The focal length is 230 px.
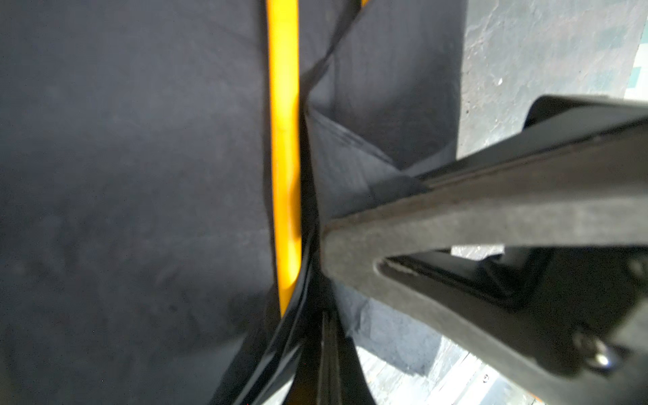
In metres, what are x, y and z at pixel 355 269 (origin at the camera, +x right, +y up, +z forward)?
(0.007, -0.019, 0.061)

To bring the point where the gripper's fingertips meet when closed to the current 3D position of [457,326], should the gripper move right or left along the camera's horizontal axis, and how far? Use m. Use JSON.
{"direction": "right", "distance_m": 0.035}

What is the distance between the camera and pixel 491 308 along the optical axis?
2.48 inches

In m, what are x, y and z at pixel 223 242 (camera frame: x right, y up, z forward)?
(-0.031, -0.013, 0.067)

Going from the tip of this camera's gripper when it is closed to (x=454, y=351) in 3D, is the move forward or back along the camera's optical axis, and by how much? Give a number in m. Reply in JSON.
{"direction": "forward", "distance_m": 0.104}

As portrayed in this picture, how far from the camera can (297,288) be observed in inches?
3.12

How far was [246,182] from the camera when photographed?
0.220 feet

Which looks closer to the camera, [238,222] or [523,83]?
[238,222]

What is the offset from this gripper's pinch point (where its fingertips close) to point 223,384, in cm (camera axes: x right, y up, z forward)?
(-3.5, -0.9, -1.7)

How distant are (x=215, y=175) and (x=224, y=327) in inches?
1.82

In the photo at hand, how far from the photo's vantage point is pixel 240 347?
0.078 metres

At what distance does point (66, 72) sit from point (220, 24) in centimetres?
3.2

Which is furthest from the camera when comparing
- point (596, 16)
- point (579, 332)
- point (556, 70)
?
point (596, 16)

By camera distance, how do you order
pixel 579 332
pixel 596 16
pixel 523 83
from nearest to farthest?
pixel 579 332, pixel 523 83, pixel 596 16

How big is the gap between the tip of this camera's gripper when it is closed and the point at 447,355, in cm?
16.1

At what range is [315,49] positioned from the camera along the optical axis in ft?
0.221

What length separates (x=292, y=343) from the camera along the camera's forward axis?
86 millimetres

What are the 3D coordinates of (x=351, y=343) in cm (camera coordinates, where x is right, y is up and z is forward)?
(0.8, -4.5, 7.4)

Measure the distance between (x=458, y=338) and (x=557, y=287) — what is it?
0.027m

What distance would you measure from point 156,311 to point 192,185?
0.034 meters

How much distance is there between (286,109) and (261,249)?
4.1 cm

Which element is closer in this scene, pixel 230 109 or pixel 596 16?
pixel 230 109

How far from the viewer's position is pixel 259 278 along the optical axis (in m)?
0.075

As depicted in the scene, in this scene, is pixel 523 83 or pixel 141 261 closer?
pixel 141 261

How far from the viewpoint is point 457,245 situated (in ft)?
0.166

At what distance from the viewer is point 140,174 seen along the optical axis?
0.175ft

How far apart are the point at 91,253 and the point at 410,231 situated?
7.3cm
